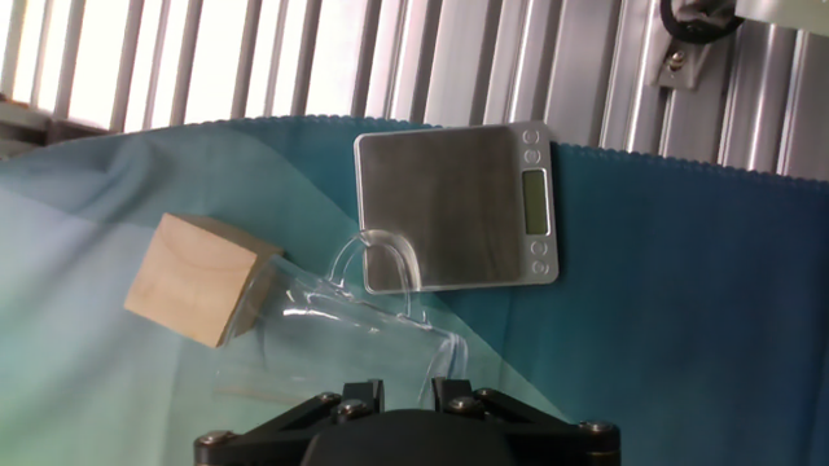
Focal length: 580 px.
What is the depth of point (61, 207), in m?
0.40
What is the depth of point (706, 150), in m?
0.39
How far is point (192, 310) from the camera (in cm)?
33.6
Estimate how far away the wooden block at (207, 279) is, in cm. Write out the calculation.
Real size ≈ 6.0 cm
Endpoints: (147, 253), (241, 295)
Size in the image = sqrt((241 - 147)^2 + (295 - 253)^2) = 103 px
Distance = focal length * real size / size in the image = 580 * 6.0 / 103 = 33.8 cm
